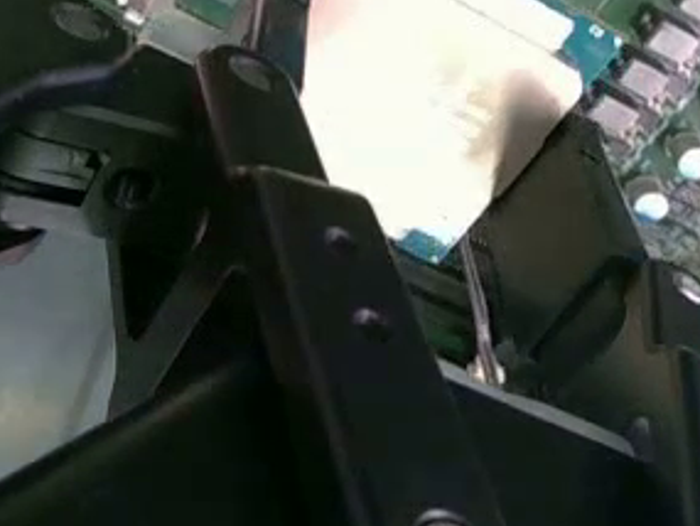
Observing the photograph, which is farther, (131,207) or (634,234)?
(634,234)

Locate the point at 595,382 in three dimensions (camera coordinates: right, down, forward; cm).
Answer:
(2.9, 1.4, 11.9)

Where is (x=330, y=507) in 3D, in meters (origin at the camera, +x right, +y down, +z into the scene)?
(-0.001, 0.016, 0.068)

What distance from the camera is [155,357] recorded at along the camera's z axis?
103 mm

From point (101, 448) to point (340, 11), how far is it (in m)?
0.088

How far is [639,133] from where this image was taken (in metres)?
0.222

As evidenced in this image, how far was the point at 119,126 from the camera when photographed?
4.07 inches

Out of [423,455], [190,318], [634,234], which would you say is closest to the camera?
[423,455]

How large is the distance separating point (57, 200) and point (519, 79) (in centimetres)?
7.4

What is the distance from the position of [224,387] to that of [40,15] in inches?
1.89

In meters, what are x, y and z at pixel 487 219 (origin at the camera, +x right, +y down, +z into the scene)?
(0.023, -0.008, 0.166)

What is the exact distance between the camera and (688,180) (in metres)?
0.230

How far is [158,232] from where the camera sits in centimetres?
11.2

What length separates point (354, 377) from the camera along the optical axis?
0.076 metres

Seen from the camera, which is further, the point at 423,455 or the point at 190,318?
the point at 190,318

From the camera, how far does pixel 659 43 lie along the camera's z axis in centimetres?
20.0

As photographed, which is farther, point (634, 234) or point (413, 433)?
point (634, 234)

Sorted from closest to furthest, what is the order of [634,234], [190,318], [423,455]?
[423,455], [190,318], [634,234]

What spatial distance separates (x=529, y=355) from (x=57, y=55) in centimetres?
7.7

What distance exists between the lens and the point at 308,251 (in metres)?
0.086

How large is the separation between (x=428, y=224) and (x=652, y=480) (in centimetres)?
8.0

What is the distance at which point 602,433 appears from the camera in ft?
0.328

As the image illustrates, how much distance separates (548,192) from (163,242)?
0.215 feet
